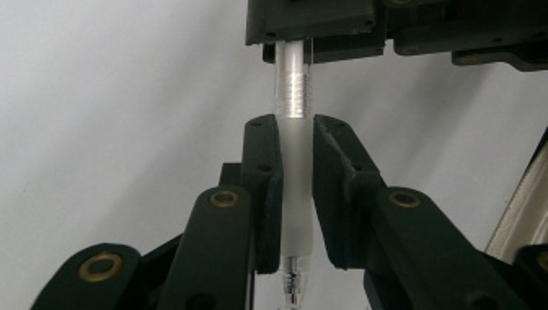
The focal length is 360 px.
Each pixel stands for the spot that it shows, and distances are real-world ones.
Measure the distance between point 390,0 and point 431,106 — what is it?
0.112 meters

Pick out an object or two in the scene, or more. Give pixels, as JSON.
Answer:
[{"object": "clear plastic pen", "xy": [291, 85]}]

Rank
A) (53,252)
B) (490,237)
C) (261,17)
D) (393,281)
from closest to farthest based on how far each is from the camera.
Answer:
(393,281)
(261,17)
(53,252)
(490,237)

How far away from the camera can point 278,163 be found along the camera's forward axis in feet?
0.283

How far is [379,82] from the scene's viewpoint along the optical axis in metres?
0.183

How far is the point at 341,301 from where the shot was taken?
166mm

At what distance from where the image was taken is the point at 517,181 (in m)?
0.191

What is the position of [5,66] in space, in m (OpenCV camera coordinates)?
(-0.119, -0.039, 0.153)

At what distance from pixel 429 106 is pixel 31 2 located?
20.1 cm

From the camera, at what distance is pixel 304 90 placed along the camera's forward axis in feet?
0.328

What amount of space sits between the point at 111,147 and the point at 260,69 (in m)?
0.078

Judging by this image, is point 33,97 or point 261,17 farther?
point 33,97

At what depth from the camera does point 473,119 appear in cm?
19.1

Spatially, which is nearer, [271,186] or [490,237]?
[271,186]

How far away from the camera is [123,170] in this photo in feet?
0.513

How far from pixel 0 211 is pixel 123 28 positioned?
95 mm

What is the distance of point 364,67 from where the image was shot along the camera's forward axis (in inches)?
7.20

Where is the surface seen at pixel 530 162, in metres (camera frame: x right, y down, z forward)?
(0.141, 0.004, 0.194)
